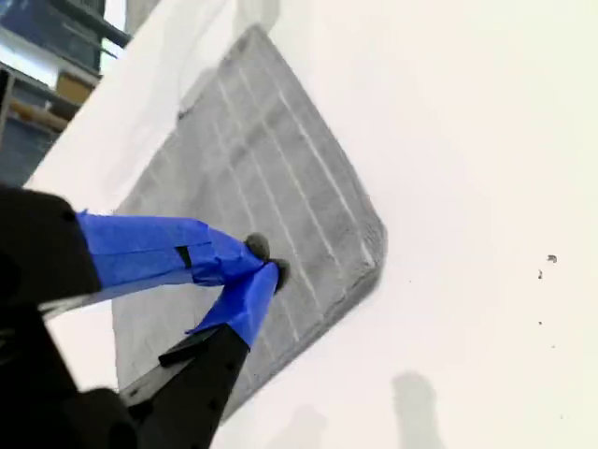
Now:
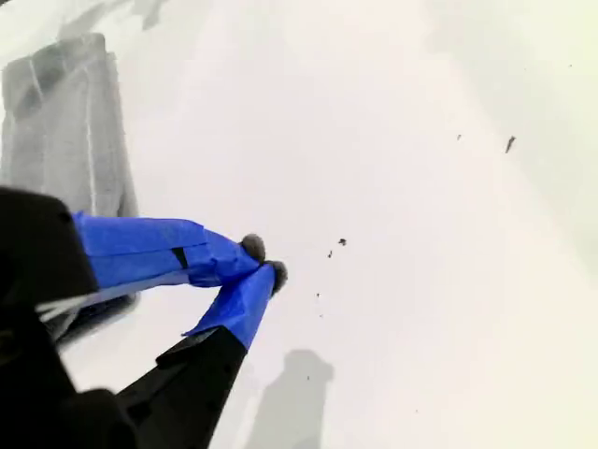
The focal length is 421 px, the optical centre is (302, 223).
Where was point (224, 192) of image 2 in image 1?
[398, 233]
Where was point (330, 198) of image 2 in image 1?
[528, 225]
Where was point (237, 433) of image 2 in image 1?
out of view
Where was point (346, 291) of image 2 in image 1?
[581, 330]
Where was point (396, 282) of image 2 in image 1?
out of view
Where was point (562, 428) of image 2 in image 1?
out of view
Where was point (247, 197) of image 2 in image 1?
[425, 236]
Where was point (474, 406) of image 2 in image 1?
out of view
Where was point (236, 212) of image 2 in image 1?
[419, 254]
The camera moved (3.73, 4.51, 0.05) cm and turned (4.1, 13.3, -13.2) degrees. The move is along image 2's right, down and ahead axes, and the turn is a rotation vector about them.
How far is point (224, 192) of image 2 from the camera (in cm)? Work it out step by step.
Match in image 1: (398, 233)
Lens distortion: small
Without the rotation = (398, 233) rotated by (-4.1, -13.3, 13.2) degrees = (292, 273)
Parallax in y = 273 - 192 = 81 px
Pixels from centre = 273 - 223 = 50 px
Depth = (focal length * move down - pixels from centre * move ahead) / parallax = (421 * 4.51 - 50 * 0.05) / 81 = (1898.71 - 2.5) / 81 = 1896.21 / 81 = 23.4 cm
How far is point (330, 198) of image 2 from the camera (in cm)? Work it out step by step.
Match in image 1: (528, 225)
Lens distortion: small
Without the rotation = (528, 225) rotated by (-4.1, -13.3, 13.2) degrees = (407, 290)
Parallax in y = 290 - 198 = 92 px
Pixels from centre = 290 - 223 = 67 px
Depth = (focal length * move down - pixels from centre * move ahead) / parallax = (421 * 4.51 - 67 * 0.05) / 92 = (1898.71 - 3.35) / 92 = 1895.36 / 92 = 20.6 cm
